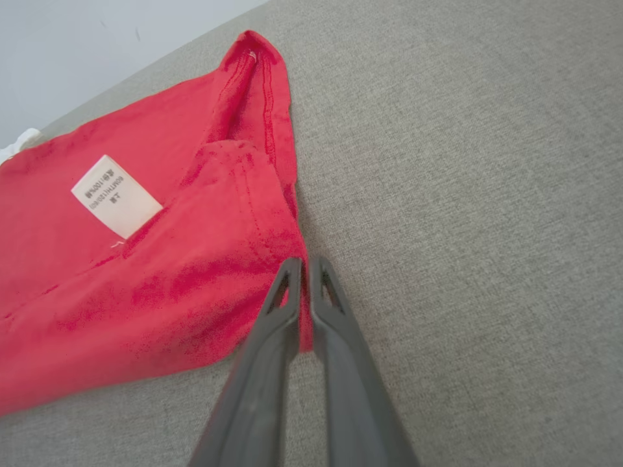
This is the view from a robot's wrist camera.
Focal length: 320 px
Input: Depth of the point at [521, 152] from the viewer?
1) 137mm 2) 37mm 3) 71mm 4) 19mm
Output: 1
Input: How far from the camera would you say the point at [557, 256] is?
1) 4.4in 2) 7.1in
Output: 1
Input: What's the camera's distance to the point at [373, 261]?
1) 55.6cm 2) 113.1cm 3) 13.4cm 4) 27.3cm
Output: 3
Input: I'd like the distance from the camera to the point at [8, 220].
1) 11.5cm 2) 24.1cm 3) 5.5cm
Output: 2
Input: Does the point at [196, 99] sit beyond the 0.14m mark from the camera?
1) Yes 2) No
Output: 1
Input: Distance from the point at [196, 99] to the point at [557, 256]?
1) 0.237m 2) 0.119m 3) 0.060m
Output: 1
